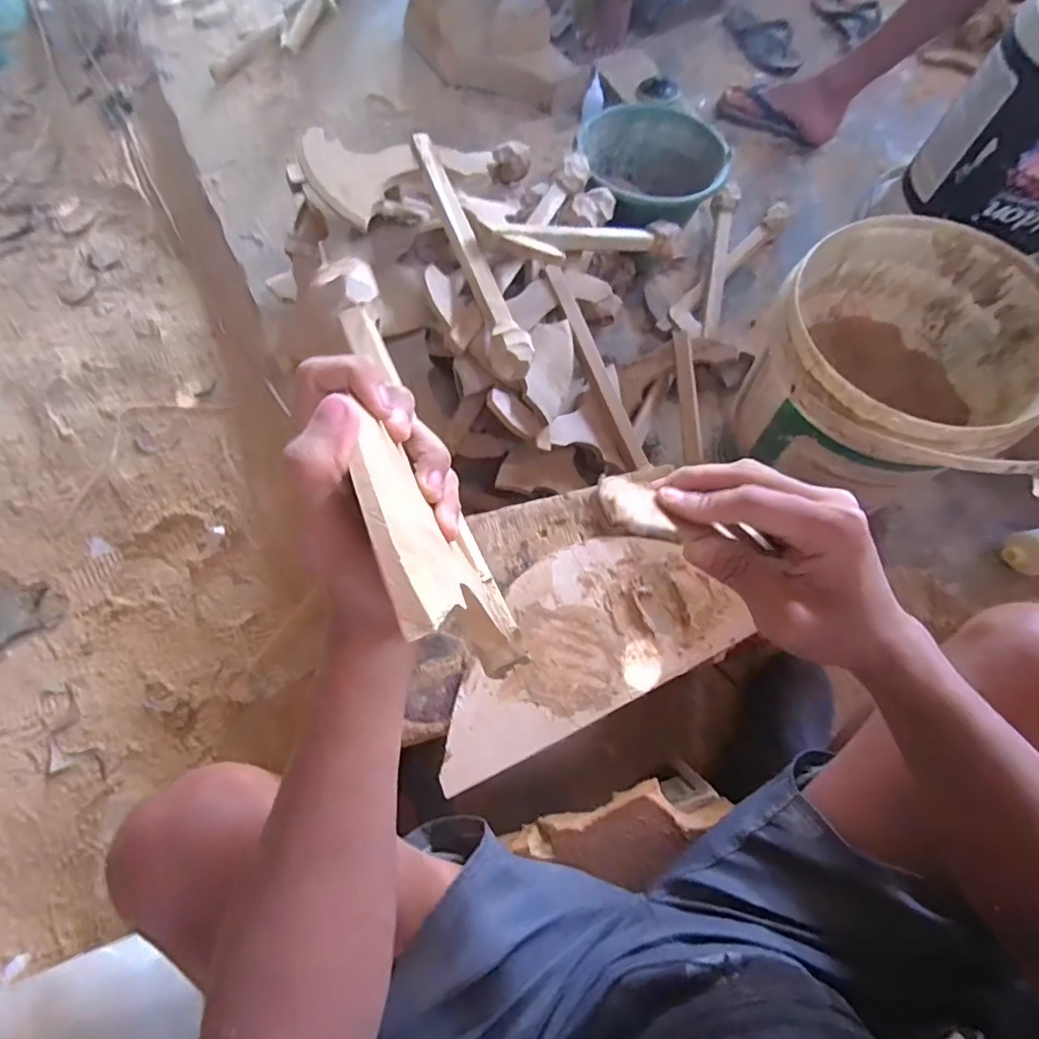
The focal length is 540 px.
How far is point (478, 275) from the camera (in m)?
0.687
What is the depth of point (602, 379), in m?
0.778
